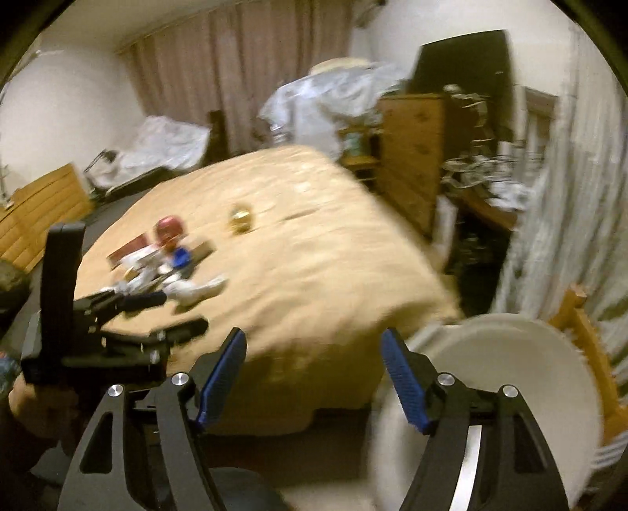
- I'm wondering how far the litter @ 169,267 is from the bed @ 314,275.
Options: 13 cm | 7 cm | 3 cm | 27 cm
- 27 cm
- Find the depth of point 289,140.
Options: 108 cm | 372 cm | 200 cm | 58 cm
- 200 cm
- Along the viewing direction, how far away is point 235,359?
Options: 10 cm | 42 cm | 20 cm | 5 cm
- 10 cm
- Which has the larger depth value, the bed @ 314,275 or the litter @ 169,267?
Options: the bed | the litter
- the litter
- which one is more distant point 206,223 or point 510,191
Options: point 206,223 | point 510,191
- point 510,191
- what depth is point 492,214 at
Options: 97 cm | 65 cm
- 65 cm
- Which of point 281,67 and point 499,166 is at the front, depth-wise?
Options: point 499,166 | point 281,67
- point 499,166
